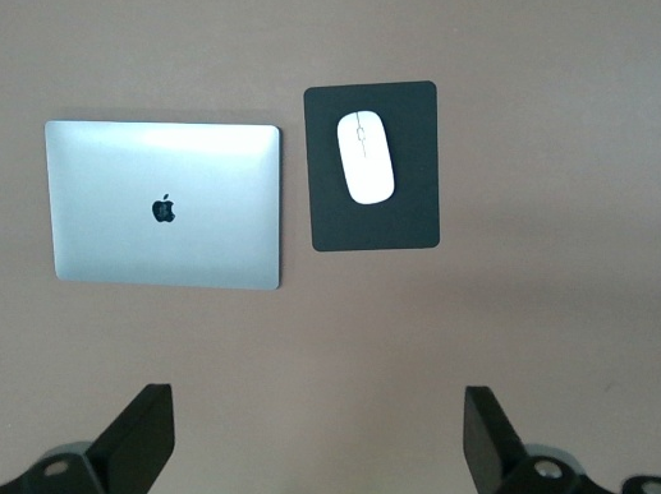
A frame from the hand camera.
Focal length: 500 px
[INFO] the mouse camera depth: 600 mm
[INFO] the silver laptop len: 306 mm
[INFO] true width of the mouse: 59 mm
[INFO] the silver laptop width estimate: 210 mm
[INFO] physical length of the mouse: 114 mm
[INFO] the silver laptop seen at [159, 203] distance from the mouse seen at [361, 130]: 277 mm
